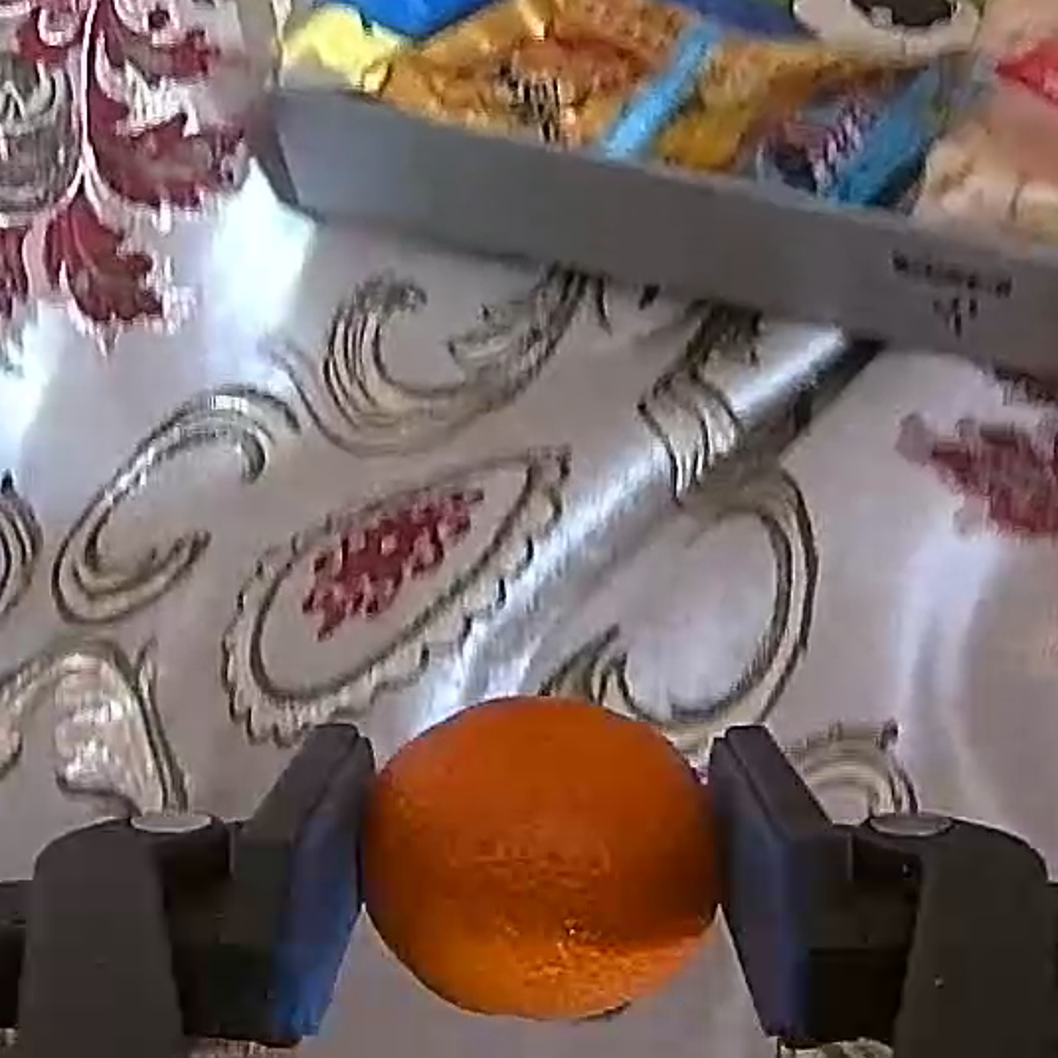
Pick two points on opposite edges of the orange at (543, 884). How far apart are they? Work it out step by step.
Physical size ≈ 3.0 cm
Edges: (543, 697), (543, 1021)
Size in the image = 1021 - 697 = 324 px
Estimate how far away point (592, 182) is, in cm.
31.1
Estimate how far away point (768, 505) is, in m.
0.279
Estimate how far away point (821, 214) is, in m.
0.284
